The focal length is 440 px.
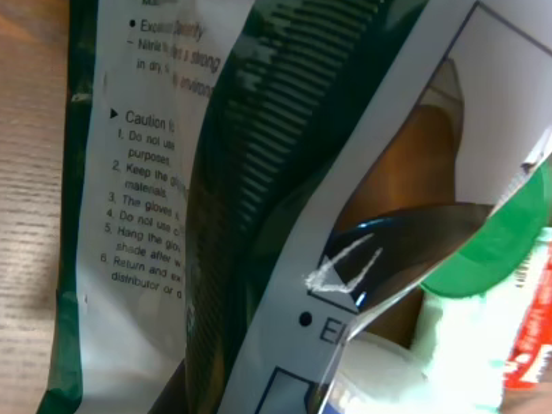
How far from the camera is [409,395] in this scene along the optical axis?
23.1cm

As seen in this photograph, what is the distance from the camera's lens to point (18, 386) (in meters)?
0.208

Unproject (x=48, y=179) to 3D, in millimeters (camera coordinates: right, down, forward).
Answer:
(-102, -13, 189)

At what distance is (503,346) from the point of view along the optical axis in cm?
28.5

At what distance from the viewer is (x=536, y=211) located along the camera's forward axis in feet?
0.576

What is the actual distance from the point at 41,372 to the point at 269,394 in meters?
0.201

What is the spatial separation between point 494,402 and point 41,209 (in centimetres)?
29.8

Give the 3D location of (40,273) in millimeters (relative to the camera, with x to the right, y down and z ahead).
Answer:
(-112, 31, 198)

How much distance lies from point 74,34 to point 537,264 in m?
0.288

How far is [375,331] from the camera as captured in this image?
0.278m

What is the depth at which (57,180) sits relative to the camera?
0.624ft

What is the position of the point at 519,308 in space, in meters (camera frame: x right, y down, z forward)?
(0.149, 0.063, 0.286)

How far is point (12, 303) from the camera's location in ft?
0.646

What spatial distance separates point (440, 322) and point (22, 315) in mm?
227

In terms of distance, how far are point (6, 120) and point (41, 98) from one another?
0.018 metres

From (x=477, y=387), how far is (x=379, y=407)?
10.8 centimetres

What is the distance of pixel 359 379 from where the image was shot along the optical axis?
22.2 cm

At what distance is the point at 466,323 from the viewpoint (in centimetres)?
26.6
